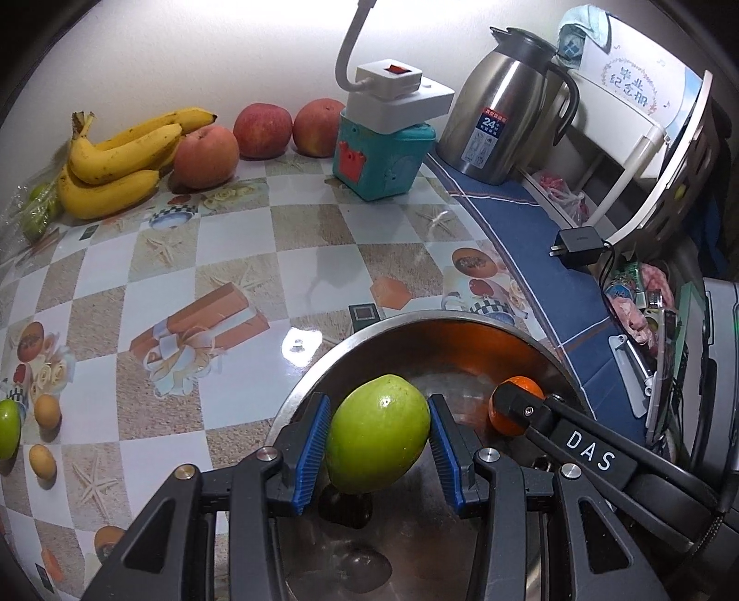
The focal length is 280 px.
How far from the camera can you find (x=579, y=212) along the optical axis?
0.427 metres

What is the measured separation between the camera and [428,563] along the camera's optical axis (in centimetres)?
12.4

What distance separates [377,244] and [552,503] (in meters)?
0.224

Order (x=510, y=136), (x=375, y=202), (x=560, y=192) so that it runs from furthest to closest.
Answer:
(x=560, y=192) → (x=510, y=136) → (x=375, y=202)

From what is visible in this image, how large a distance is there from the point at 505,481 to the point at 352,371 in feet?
0.339

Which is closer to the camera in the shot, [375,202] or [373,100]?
[373,100]

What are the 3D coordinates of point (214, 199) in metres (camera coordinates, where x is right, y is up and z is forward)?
(-0.156, 0.122, 0.225)

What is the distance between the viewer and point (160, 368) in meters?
0.143

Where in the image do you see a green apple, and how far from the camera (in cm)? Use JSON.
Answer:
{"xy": [378, 433], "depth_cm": 9.2}

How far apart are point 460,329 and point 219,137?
27.8 centimetres

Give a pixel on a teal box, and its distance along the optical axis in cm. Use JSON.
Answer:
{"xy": [384, 159], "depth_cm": 22.8}

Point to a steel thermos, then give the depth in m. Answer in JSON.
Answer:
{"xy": [503, 116], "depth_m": 0.287}

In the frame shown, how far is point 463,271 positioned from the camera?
24.9 cm

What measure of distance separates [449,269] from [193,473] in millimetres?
239

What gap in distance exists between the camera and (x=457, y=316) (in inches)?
7.00

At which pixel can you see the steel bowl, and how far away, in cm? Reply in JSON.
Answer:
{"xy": [415, 323], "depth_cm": 16.9}

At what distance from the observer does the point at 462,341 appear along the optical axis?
0.186 metres

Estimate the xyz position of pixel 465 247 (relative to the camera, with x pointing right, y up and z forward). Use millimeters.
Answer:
(93, 80, 271)

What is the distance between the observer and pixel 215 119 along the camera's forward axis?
0.231 meters

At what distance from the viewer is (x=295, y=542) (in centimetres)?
10.5

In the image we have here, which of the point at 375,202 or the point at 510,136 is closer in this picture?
the point at 375,202

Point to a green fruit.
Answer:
[9,427]
